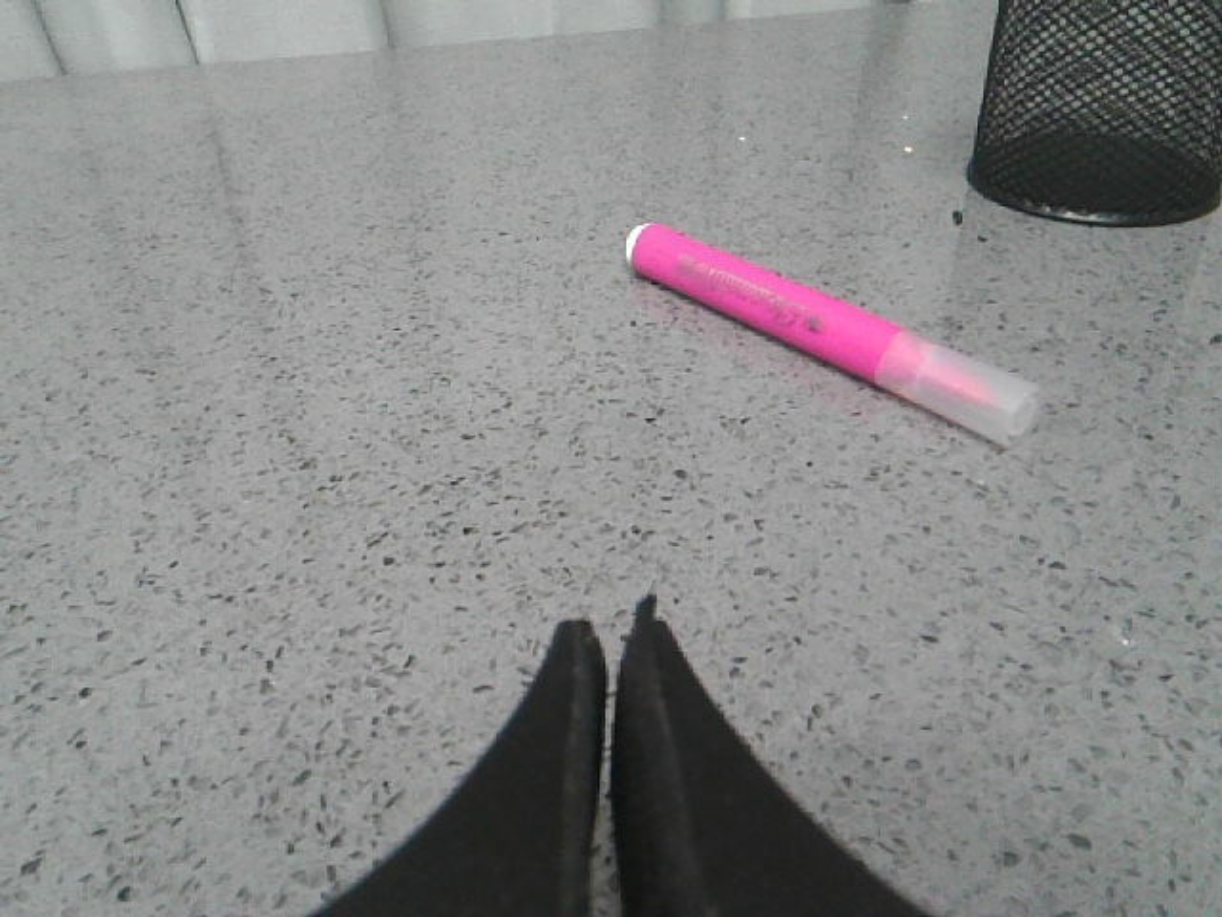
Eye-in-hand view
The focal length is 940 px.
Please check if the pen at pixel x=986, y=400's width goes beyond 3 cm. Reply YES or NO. NO
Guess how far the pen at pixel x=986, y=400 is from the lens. 22 cm
